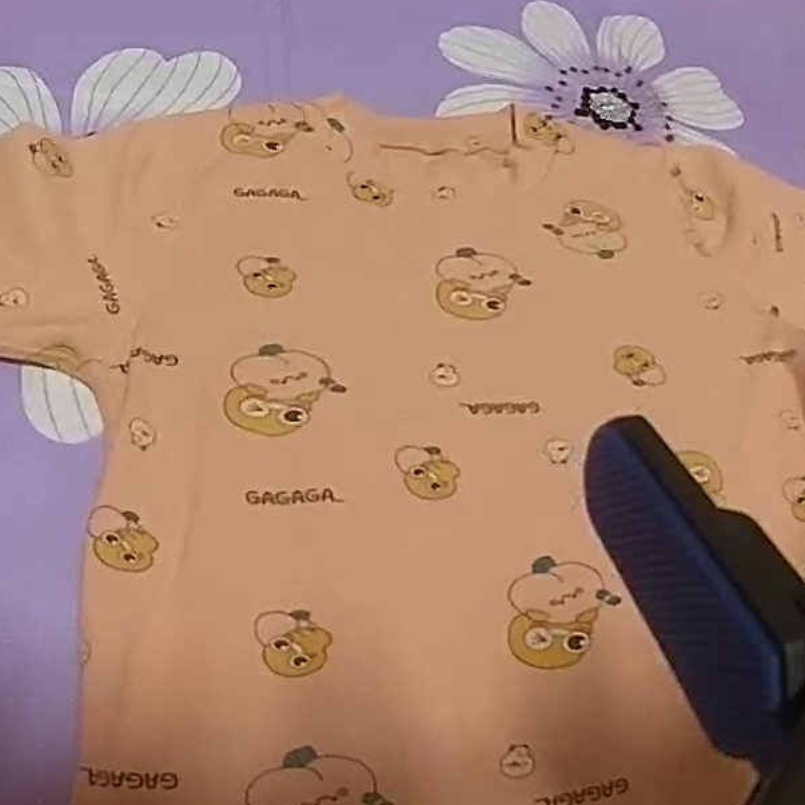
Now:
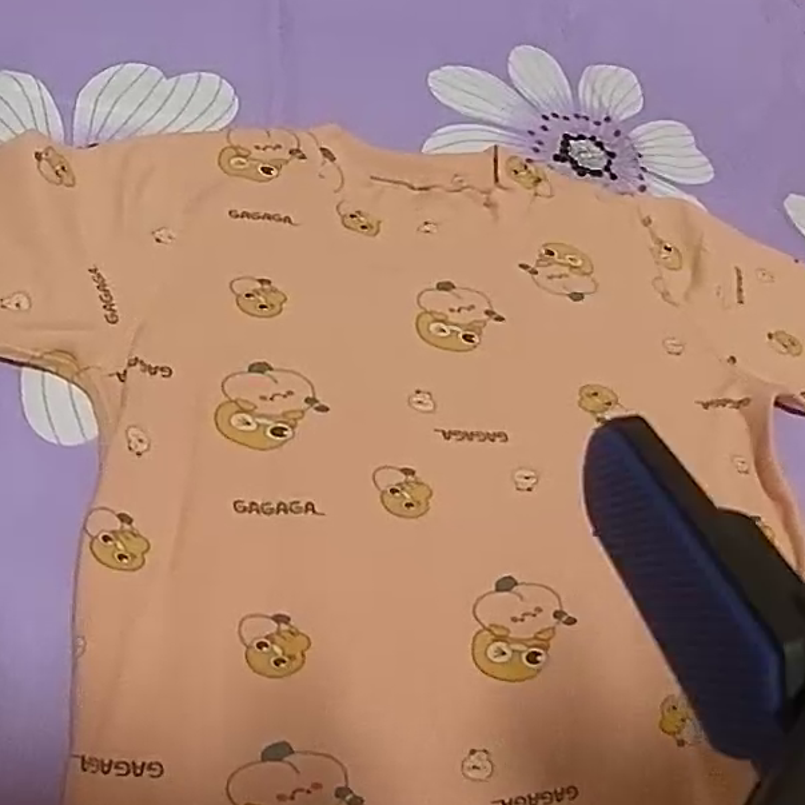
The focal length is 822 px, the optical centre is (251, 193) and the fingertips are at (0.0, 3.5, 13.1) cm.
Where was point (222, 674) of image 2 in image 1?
[238, 676]
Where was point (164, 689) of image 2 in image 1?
[176, 694]
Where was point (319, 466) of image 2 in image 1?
[336, 450]
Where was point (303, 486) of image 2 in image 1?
[320, 472]
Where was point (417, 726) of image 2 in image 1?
[450, 723]
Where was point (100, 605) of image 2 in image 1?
[106, 608]
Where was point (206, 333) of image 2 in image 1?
[212, 317]
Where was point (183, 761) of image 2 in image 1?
[198, 770]
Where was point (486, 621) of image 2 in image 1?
[523, 605]
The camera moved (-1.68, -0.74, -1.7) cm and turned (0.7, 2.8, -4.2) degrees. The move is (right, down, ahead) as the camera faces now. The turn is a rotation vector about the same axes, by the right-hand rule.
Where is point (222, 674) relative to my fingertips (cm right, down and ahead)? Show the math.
Match in image 1: (238, 676)
Lens distortion: significant, but it mostly cancels in the depth
Corrected for the turn = (238, 676) rotated by (-0.7, -2.8, 4.2) degrees = (161, 687)
Shift in x = 161 - 222 = -61 px
Pixels from centre = 161 - 251 = -90 px
Depth = (focal length * move right - pixels from centre * move ahead) / shift = (822 * (-1.68) - (-90) * (-1.7)) / (-61) = (-1380.96 - 153) / (-61) = -1533.96 / (-61) = 25.1 cm
Right of the camera ~ -1.0 cm
Down from the camera ~ 16.8 cm
Offset = (right, down, depth) - fingertips = (-1.0, 16.8, 25.1) - (0.0, 3.5, 13.1) = (-1.0, 13.3, 12.0) cm
Would closing now pinch that exact spot? no
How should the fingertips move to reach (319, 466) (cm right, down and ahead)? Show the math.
Match in image 1: (336, 450)
Lens distortion: small
Corrected for the turn = (336, 450) rotated by (-0.7, -2.8, 4.2) degrees = (276, 464)
Shift in x = 276 - 319 = -43 px
Pixels from centre = 276 - 251 = 25 px
Depth = (focal length * move right - pixels from centre * move ahead) / shift = (822 * (-1.68) - 25 * (-1.7)) / (-43) = (-1380.96 - (-42.5)) / (-43) = -1338.46 / (-43) = 31.1 cm
Right of the camera ~ 2.7 cm
Down from the camera ~ 10.8 cm
Offset = (right, down, depth) - fingertips = (2.7, 10.8, 31.1) - (0.0, 3.5, 13.1) = (2.7, 7.3, 18.0) cm
Would closing now pinch that exact spot? no
